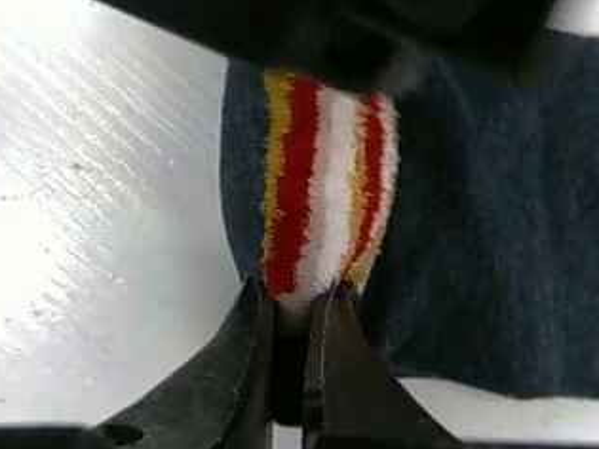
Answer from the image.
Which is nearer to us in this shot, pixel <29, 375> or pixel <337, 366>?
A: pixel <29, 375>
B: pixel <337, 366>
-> B: pixel <337, 366>
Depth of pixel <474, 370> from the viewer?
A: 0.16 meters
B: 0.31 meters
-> A: 0.16 meters
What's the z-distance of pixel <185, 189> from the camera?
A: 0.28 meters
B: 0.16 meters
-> B: 0.16 meters
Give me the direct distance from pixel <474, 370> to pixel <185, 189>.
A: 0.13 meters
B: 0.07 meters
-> B: 0.07 meters
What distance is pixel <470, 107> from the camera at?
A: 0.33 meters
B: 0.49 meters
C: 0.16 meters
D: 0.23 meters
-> C: 0.16 meters
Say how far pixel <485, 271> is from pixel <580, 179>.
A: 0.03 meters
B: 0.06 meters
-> A: 0.03 meters
